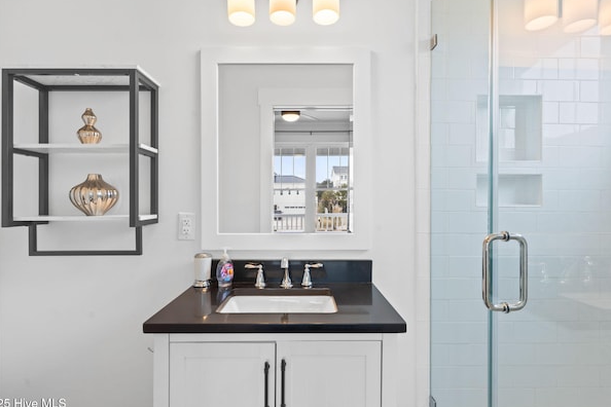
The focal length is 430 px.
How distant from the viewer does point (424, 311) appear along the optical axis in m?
1.92

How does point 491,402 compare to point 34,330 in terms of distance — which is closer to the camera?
point 491,402

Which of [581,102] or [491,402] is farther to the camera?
[491,402]

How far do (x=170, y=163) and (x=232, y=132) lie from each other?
0.32 meters

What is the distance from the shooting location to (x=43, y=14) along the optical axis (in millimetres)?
1898

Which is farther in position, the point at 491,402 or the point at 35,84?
the point at 35,84

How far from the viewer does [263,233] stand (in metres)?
1.90

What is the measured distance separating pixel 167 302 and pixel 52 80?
1067 mm

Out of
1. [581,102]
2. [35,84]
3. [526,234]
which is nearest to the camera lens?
[581,102]

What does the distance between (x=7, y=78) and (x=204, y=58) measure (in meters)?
0.76

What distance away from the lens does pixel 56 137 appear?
1.90m

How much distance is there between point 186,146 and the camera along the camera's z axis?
1.92 metres

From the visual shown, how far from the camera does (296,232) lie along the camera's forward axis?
6.26 feet

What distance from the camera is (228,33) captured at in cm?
192

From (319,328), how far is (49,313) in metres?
1.33

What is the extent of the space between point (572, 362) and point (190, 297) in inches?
48.4

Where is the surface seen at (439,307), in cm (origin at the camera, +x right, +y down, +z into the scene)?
(56, 44, 181)

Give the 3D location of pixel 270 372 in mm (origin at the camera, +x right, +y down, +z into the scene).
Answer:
(-109, 518, 1308)

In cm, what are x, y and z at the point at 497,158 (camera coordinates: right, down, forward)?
(60, -14, 135)

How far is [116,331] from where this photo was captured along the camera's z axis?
1.91 metres

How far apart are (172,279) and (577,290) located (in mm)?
1542

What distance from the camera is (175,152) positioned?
1.92 metres

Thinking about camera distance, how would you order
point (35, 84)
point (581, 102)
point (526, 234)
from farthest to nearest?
point (35, 84) → point (526, 234) → point (581, 102)
